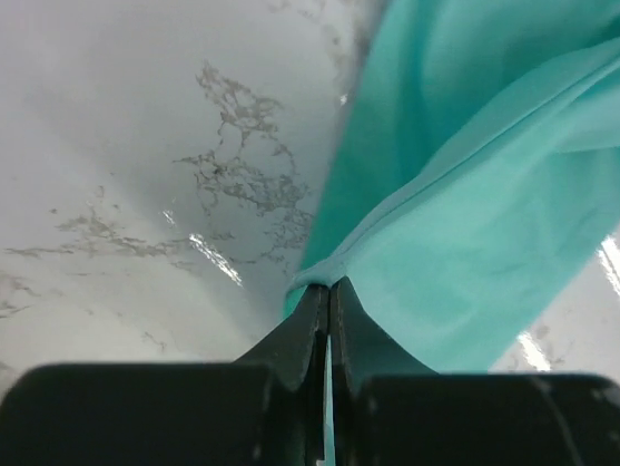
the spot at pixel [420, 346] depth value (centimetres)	30.0
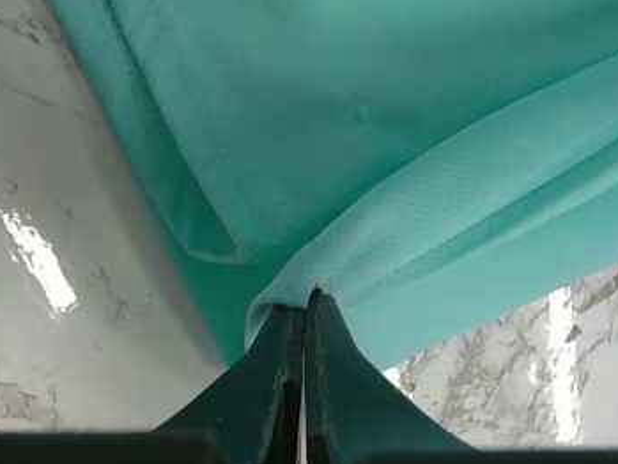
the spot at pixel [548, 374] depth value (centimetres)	28.4
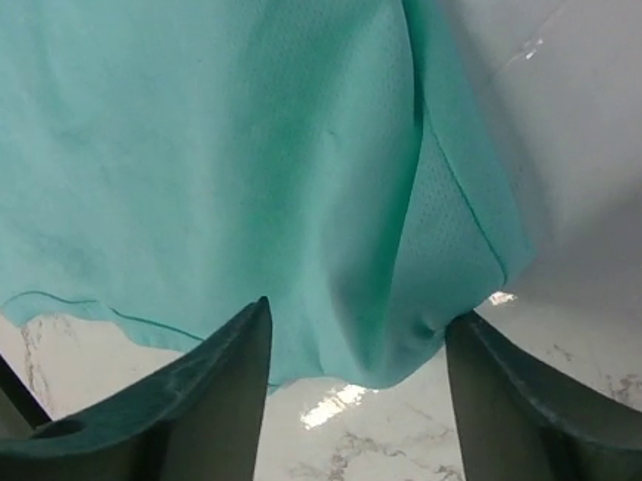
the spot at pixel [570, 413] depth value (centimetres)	7.7
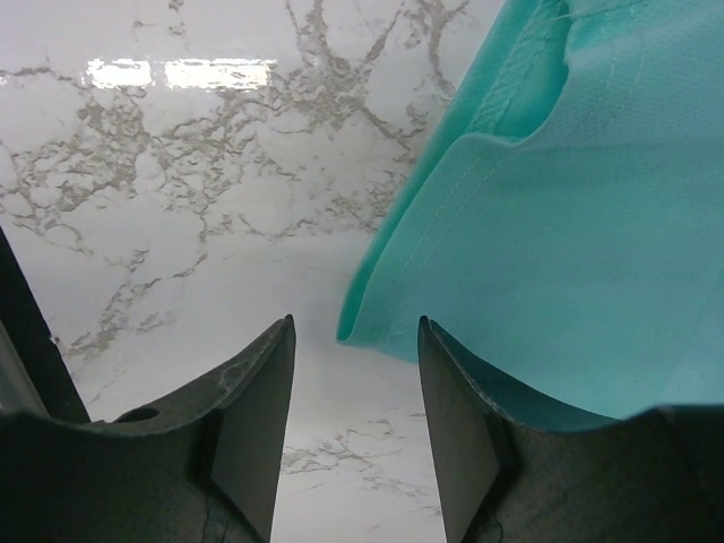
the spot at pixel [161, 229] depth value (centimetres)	15.1
